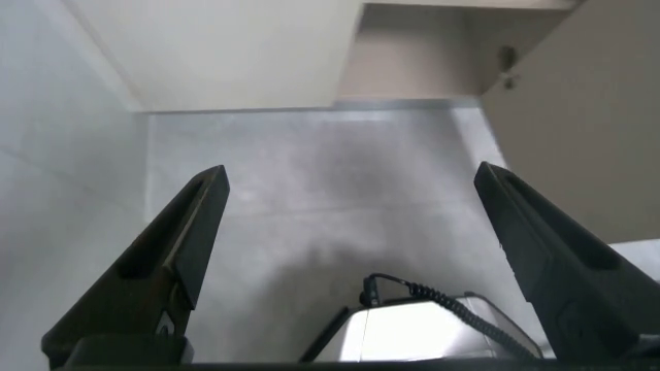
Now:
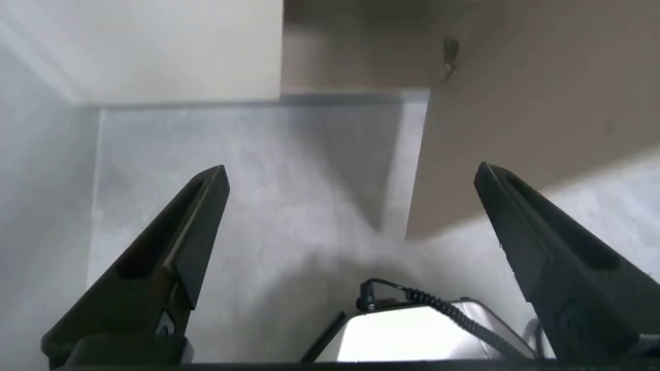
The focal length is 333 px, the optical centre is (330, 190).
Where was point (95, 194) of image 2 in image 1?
[145, 198]
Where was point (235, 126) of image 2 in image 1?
[282, 130]
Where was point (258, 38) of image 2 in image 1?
[328, 48]
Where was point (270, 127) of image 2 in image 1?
[316, 132]
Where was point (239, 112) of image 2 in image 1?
[285, 117]
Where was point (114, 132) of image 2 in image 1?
[162, 135]
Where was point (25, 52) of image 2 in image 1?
[96, 59]
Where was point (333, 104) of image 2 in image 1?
[378, 110]
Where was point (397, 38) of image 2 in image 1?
[446, 45]
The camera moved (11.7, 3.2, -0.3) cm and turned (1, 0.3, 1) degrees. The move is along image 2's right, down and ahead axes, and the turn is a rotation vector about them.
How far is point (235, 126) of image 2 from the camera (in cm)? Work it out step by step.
In image 1: (282, 130)
Lens distortion: small
With the camera's turn undone = (282, 130) rotated by (-1, -0.3, -1) degrees = (279, 137)
Parallax in x = 279 - 235 = 44 px
Pixels from centre = 279 - 330 = -51 px
Depth = (focal length * move right - pixels from centre * move ahead) / parallax = (333 * 11.7 - (-51) * (-0.3)) / 44 = (3896.1 - 15.3) / 44 = 3880.8 / 44 = 88.2 cm
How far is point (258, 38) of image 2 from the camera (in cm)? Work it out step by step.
In image 1: (328, 48)
Lens distortion: small
With the camera's turn undone = (328, 48) rotated by (-1, -0.3, -1) degrees = (324, 55)
Parallax in x = 324 - 258 = 66 px
Pixels from centre = 324 - 330 = -6 px
Depth = (focal length * move right - pixels from centre * move ahead) / parallax = (333 * 11.7 - (-6) * (-0.3)) / 66 = (3896.1 - 1.8) / 66 = 3894.3 / 66 = 59.0 cm
